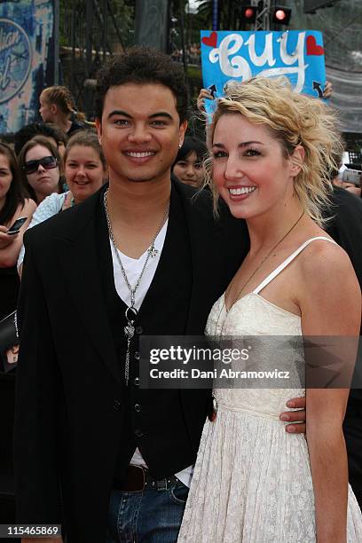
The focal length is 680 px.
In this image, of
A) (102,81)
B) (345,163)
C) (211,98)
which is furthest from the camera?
(345,163)

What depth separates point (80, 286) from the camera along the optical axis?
2150mm

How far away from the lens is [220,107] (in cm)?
211

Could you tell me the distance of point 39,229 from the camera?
223cm

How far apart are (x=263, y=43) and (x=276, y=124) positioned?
339cm

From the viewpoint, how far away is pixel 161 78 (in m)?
2.23

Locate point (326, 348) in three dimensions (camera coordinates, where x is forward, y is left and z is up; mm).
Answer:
(1859, -401, -211)

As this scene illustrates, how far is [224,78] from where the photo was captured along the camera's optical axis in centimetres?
496

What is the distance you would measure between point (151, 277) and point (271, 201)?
476 mm

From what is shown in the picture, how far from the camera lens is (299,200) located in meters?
2.12

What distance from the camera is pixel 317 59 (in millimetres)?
5027

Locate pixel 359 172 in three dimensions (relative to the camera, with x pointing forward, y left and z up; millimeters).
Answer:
(5477, -1445, 800)

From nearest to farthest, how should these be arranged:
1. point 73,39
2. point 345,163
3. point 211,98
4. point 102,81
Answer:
point 102,81, point 211,98, point 345,163, point 73,39

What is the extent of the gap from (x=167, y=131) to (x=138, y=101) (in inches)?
5.2

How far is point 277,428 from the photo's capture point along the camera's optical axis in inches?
78.1

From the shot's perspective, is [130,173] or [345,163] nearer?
[130,173]

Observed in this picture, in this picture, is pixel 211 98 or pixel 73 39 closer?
pixel 211 98

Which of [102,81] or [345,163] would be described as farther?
[345,163]

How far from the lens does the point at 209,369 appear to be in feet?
7.19

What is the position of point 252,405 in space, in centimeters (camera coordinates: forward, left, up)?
(202, -21, -40)

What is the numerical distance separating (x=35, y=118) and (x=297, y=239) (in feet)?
25.7

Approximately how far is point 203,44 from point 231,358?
3.61 m

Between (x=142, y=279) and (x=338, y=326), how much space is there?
0.69 m
